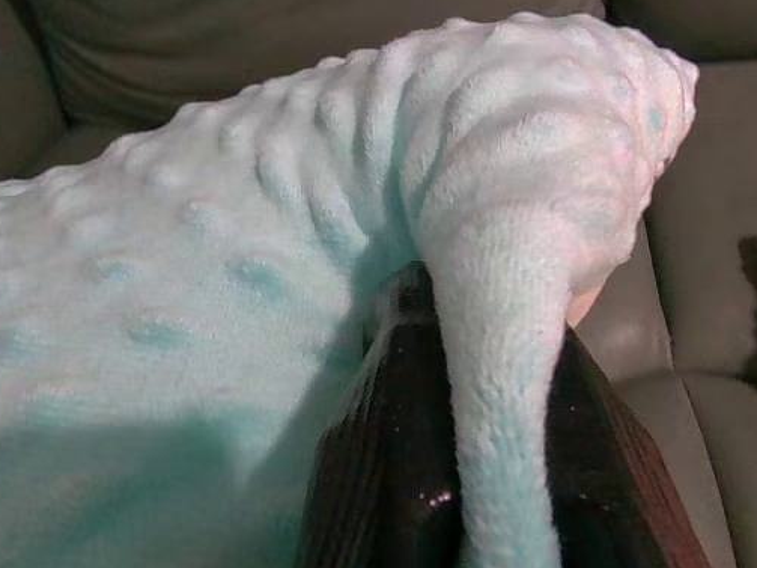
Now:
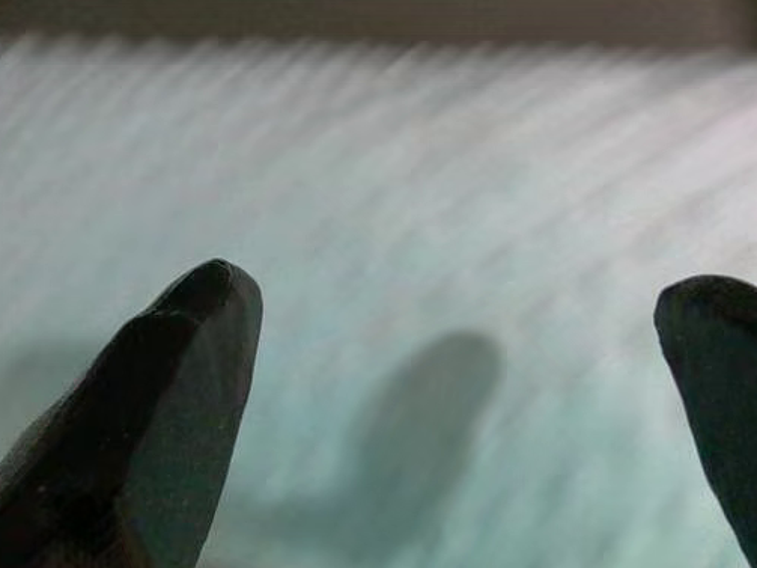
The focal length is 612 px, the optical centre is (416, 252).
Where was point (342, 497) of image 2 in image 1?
out of view
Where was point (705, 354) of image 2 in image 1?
on the gripper
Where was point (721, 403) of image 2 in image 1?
on the gripper
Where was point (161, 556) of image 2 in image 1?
on the gripper
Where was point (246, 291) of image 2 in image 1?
on the gripper
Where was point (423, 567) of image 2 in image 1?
out of view
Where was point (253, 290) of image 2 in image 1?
on the gripper
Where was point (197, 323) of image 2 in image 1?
on the gripper
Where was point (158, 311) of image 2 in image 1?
on the gripper
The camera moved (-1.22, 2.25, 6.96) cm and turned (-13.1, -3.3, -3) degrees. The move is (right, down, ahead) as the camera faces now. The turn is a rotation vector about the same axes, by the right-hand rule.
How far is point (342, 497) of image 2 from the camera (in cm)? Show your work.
Match in image 1: out of view, so can't triangulate
Depth by eye ≈ 15.5 cm
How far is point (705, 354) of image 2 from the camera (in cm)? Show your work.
Match in image 1: it moves with the camera, so can't triangulate
Depth by eye ≈ 9.1 cm
